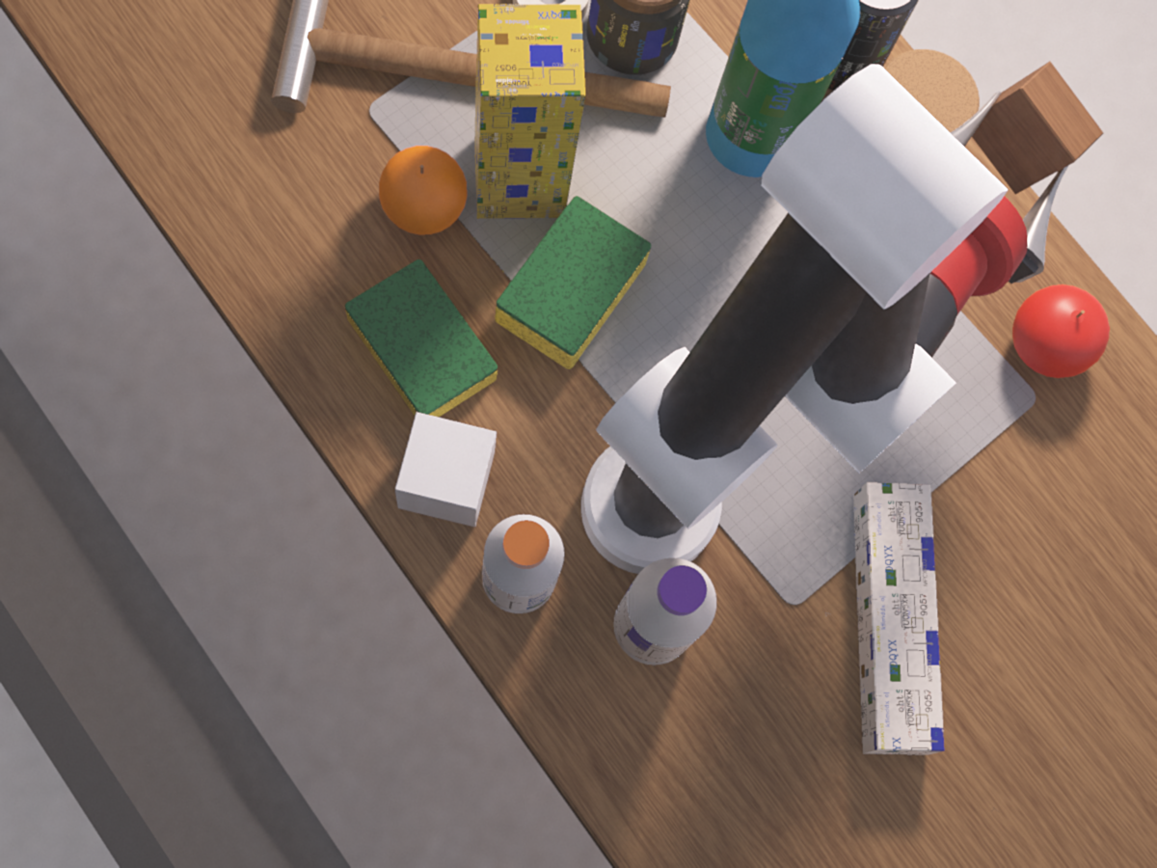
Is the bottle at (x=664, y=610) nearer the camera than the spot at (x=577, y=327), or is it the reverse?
Looks like the bottle at (x=664, y=610).
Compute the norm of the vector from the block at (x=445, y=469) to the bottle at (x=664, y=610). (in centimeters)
The distance is about 19.4 cm.
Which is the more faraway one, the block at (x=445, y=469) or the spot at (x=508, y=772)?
It's the spot at (x=508, y=772).
